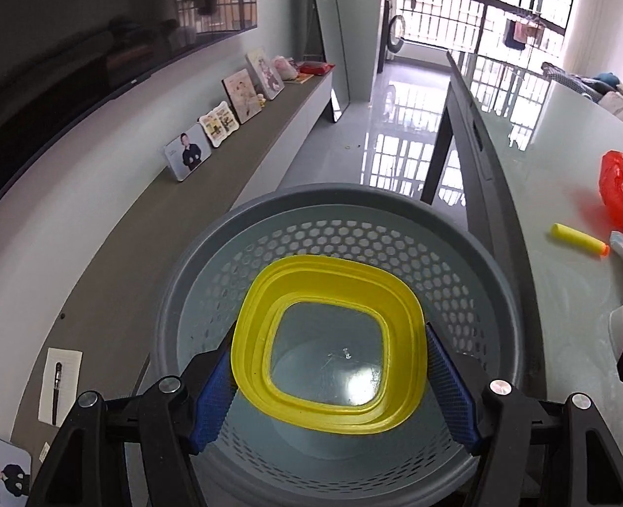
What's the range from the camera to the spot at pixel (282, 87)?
Roughly 127.9 cm

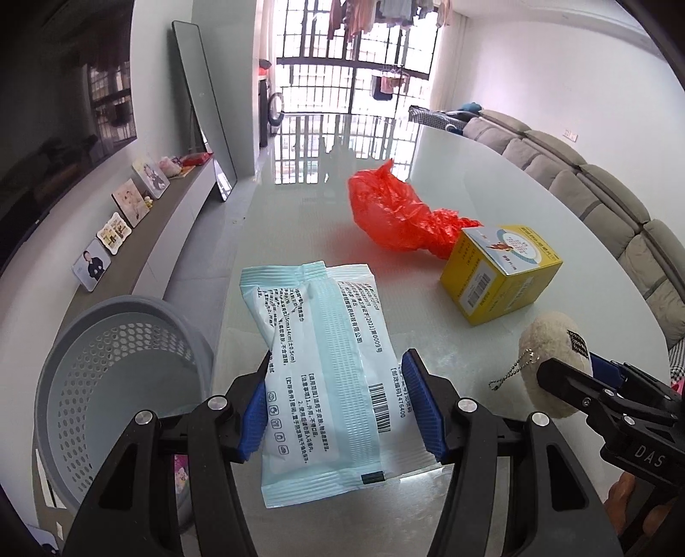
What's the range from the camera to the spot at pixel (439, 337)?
Roughly 20.8 cm

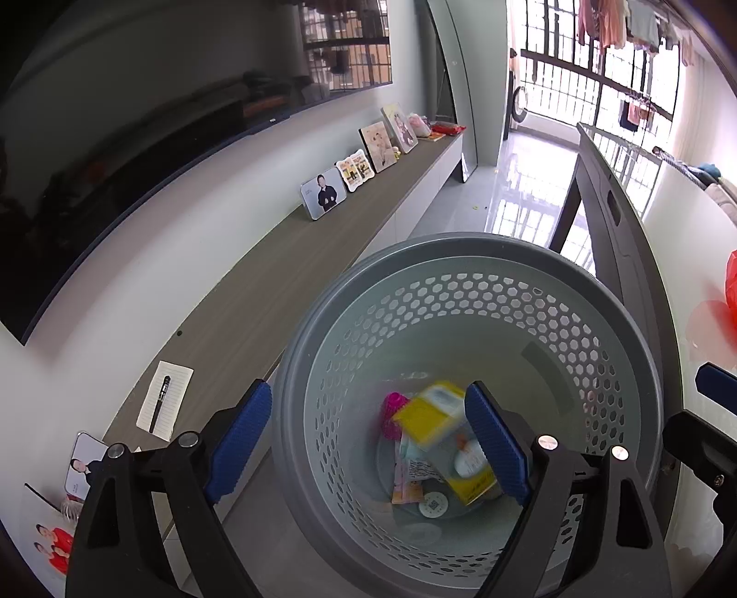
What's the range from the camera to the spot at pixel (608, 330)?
Roughly 16.3 cm

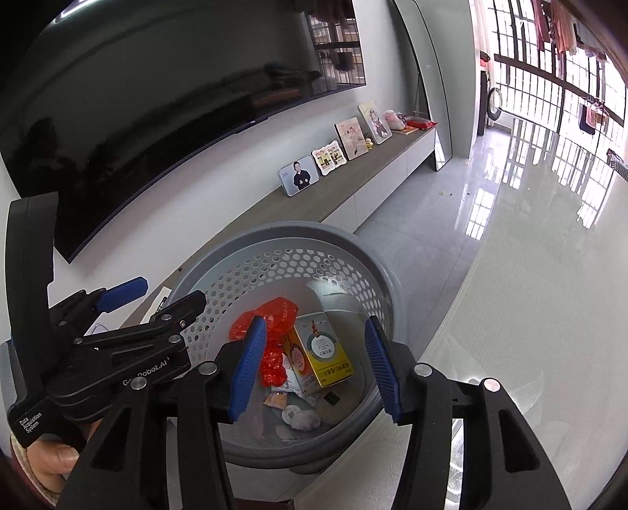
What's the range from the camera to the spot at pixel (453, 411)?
Roughly 6.1 cm

